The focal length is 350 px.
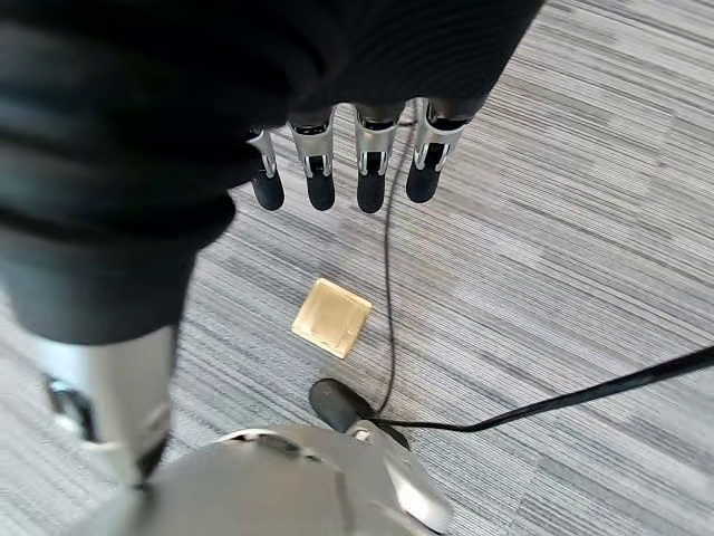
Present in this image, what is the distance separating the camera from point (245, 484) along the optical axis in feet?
0.434

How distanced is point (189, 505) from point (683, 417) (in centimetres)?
68.8

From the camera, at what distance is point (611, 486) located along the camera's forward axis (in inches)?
19.88

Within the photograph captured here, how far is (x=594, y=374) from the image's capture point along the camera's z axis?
529 mm

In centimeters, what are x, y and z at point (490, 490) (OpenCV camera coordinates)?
(22.1, 30.3, 52.0)

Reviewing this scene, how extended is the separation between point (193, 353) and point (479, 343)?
46.2cm

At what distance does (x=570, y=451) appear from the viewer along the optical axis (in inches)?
20.35

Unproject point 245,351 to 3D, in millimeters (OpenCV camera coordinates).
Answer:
(-155, 108, 577)

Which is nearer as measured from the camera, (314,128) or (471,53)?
(471,53)

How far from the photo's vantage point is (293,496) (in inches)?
5.65

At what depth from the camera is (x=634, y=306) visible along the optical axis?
538mm

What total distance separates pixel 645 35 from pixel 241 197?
75.7 centimetres

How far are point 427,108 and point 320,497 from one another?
0.163 m

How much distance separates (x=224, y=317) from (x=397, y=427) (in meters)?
0.330

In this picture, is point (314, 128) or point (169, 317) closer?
point (169, 317)

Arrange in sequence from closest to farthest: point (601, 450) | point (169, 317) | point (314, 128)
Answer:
point (169, 317) < point (314, 128) < point (601, 450)

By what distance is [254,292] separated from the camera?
1.948 feet

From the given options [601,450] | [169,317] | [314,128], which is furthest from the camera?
[601,450]

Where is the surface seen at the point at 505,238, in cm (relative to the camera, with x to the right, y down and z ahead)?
(26.8, -7.6, 57.1)

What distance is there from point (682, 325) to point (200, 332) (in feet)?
2.461

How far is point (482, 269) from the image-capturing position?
56.7cm

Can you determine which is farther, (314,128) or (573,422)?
(573,422)

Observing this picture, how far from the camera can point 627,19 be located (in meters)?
0.608
